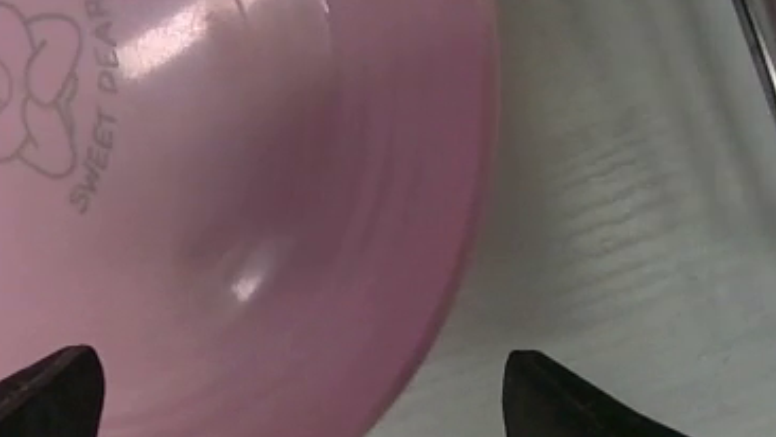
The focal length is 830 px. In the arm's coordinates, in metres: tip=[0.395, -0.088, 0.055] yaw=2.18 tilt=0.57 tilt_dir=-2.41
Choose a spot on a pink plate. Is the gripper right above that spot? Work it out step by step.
Pink plate: pixel (45, 132)
Spot straight below the gripper: (320, 302)
Gap right in the image: about -0.059 m
Gap up in the image: about 0.036 m
Image right, in the arm's axes = (cos(yaw), sin(yaw)) = (cos(2.18), sin(2.18)) = (-0.572, 0.820)
Image up, in the arm's axes = (-sin(yaw), cos(yaw)) = (-0.820, -0.572)
Move = gap right * image right + gap up * image up = -0.059 * (-0.572, 0.820) + 0.036 * (-0.820, -0.572) = (0.004, -0.069) m
Goal = tip + move = (0.395, -0.088) + (0.004, -0.069) = (0.399, -0.157) m
Length of the move = sqrt(0.004^2 + (-0.069)^2) = 0.069 m
Lined up (within 0.02 m)? 0.069 >= 0.02, so no
